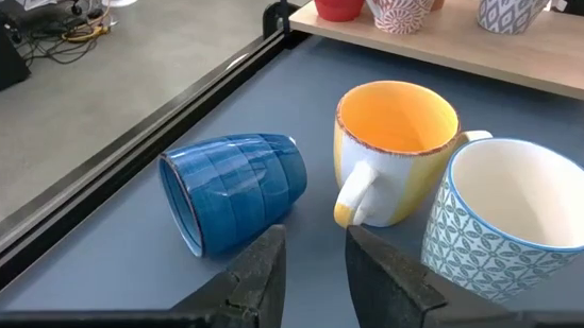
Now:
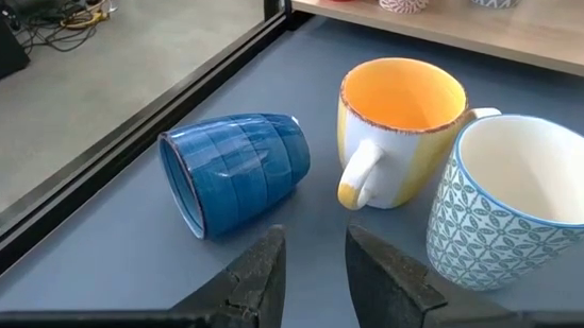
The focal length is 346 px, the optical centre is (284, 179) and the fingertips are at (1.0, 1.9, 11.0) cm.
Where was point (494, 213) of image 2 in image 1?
[485, 236]
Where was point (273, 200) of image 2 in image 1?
[271, 218]
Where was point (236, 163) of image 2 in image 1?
[234, 183]
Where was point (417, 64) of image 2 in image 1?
[411, 87]
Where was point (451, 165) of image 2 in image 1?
[444, 187]
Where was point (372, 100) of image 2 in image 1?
[367, 123]
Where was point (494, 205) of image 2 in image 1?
[485, 228]
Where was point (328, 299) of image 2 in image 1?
[327, 306]
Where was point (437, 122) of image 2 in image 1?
[431, 145]
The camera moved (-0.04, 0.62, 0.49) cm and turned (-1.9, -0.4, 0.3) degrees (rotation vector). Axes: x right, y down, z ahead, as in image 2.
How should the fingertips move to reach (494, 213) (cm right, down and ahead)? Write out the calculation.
In image 1: (485, 236)
Lens distortion: small, but the point shifts too little to triangulate reliably
Estimated depth ~ 17.7 cm
Right of the camera = (x - centre x) * depth / focal length = (494 - 284) * 17.7 / 346 = 10.7 cm
Down from the camera = (y - centre y) * depth / focal length = (213 - 179) * 17.7 / 346 = 1.7 cm
From the fingertips = (right, down, depth) - fingertips = (10.7, 1.7, 17.7) - (1.0, 1.9, 11.0) = (9.7, -0.2, 6.7) cm
Between the fingers? no
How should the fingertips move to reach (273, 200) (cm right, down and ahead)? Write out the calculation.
In image 1: (271, 218)
Lens distortion: small
With the camera's turn undone = (271, 218) rotated by (1.9, 0.4, -0.3) degrees = (274, 206)
Parallax in y = 206 - 200 = 6 px, too small to triangulate
Estimated depth ~ 26.9 cm
Right of the camera = (x - centre x) * depth / focal length = (273 - 284) * 26.9 / 346 = -0.9 cm
Down from the camera = (y - centre y) * depth / focal length = (200 - 179) * 26.9 / 346 = 1.6 cm
From the fingertips = (right, down, depth) - fingertips = (-0.9, 1.6, 26.9) - (1.0, 1.9, 11.0) = (-1.9, -0.3, 15.9) cm
Between the fingers? no
